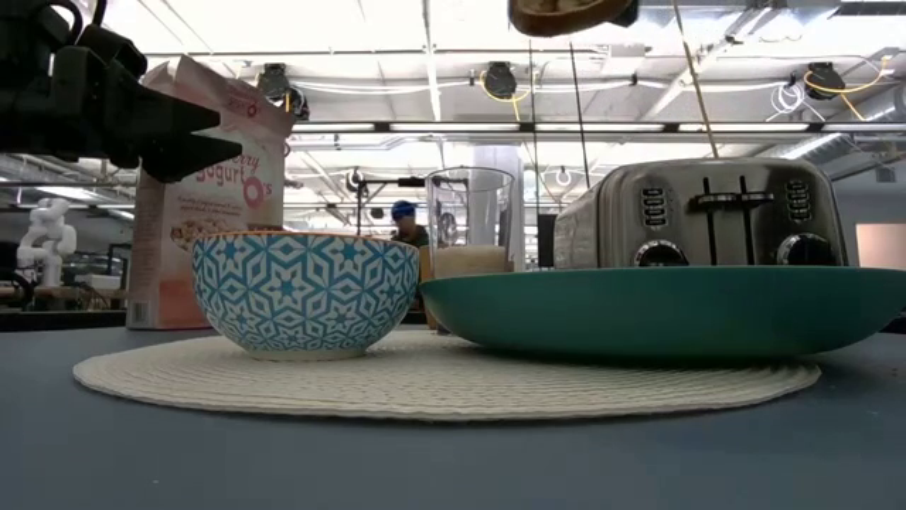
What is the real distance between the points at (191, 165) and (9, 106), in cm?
13.6
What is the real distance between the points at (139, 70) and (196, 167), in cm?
9.9
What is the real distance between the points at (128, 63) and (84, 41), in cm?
3.3
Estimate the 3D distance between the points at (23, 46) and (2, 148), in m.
0.088
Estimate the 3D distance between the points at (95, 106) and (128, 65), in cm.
10.2
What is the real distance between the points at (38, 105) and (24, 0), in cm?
9.7
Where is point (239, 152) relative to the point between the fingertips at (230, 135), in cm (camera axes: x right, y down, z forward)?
-0.8, 0.7, 3.8
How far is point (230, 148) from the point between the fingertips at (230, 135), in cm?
4.1
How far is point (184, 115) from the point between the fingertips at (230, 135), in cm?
5.4
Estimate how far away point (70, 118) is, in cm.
32.3
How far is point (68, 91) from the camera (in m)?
0.324
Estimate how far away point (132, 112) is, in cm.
36.7
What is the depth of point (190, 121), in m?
0.379
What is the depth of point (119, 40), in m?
0.397
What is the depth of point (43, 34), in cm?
40.3
